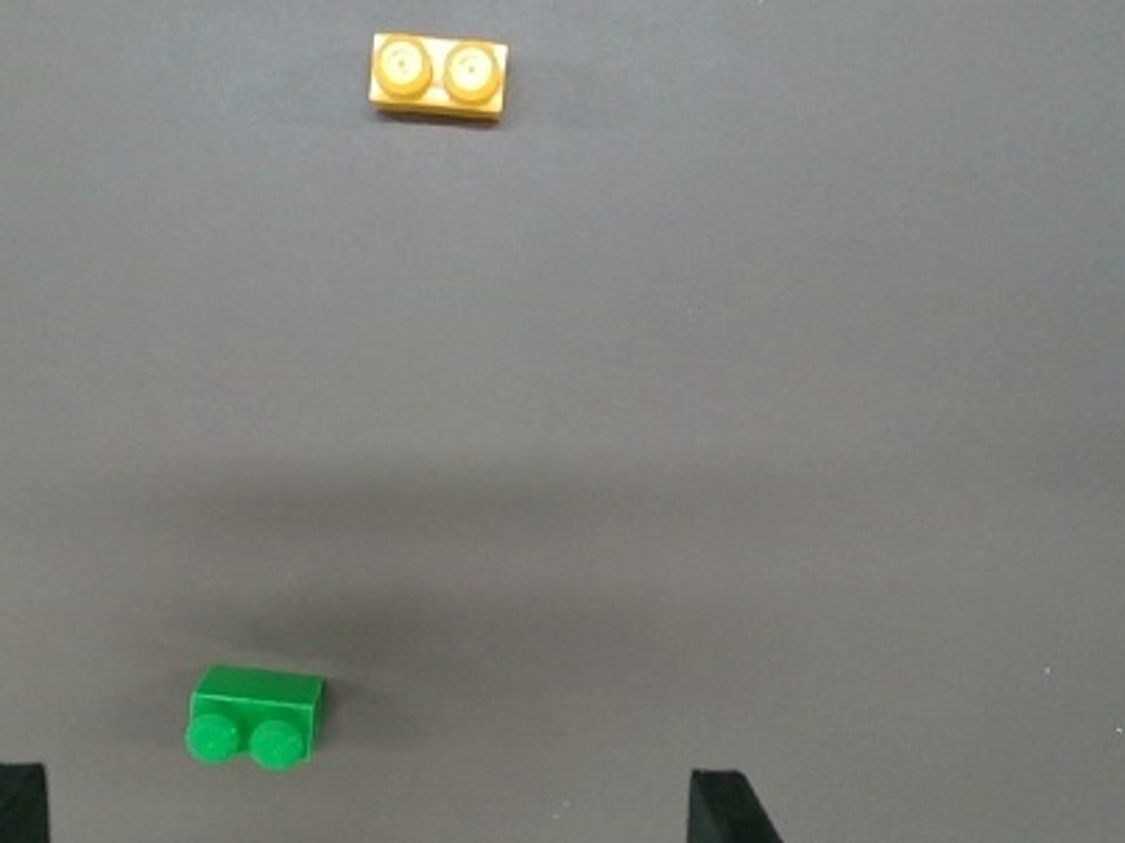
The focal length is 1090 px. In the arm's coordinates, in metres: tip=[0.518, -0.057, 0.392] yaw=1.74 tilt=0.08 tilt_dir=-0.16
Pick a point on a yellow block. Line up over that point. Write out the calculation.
Yellow block: pixel (428, 76)
Spot straight below the gripper: (442, 375)
Offset right in the image ≈ -0.003 m
Offset up in the image ≈ 0.145 m
Image right, in the arm's axes = (cos(yaw), sin(yaw)) = (cos(1.74), sin(1.74)) = (-0.168, 0.986)
Image up, in the arm's axes = (-sin(yaw), cos(yaw)) = (-0.986, -0.168)
Move = offset right * image right + offset up * image up = -0.003 * (-0.168, 0.986) + 0.145 * (-0.986, -0.168) = (-0.142, -0.027) m
New position = tip + move = (0.518, -0.057) + (-0.142, -0.027) = (0.376, -0.084) m
Distance to move = sqrt((-0.142)^2 + (-0.027)^2) = 0.145 m
Lined up to begin with (within 0.02 m)? 0.145 >= 0.02, so no
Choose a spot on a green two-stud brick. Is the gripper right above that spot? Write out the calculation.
Green two-stud brick: pixel (261, 713)
Spot straight below the gripper: (442, 375)
Offset right in the image ≈ -0.094 m
Offset up in the image ≈ -0.164 m
Image right, in the arm's axes = (cos(yaw), sin(yaw)) = (cos(1.74), sin(1.74)) = (-0.168, 0.986)
Image up, in the arm's axes = (-sin(yaw), cos(yaw)) = (-0.986, -0.168)
Move = offset right * image right + offset up * image up = -0.094 * (-0.168, 0.986) + (-0.164) * (-0.986, -0.168) = (0.177, -0.065) m
New position = tip + move = (0.518, -0.057) + (0.177, -0.065) = (0.695, -0.122) m
Distance to move = sqrt(0.177^2 + (-0.065)^2) = 0.189 m
Lined up (within 0.02 m)? 0.189 >= 0.02, so no
